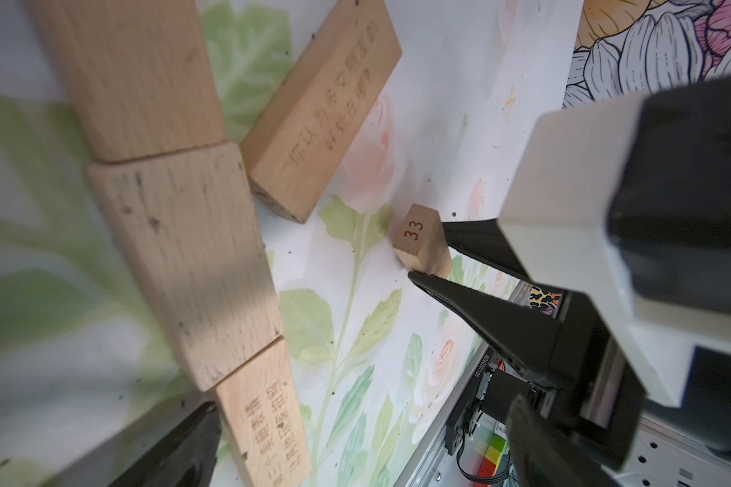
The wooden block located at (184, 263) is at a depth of 3 inches.
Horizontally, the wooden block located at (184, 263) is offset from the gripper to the left.
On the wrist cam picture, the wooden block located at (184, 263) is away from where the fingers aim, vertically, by 2 inches up.
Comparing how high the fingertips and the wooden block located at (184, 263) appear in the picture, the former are lower.
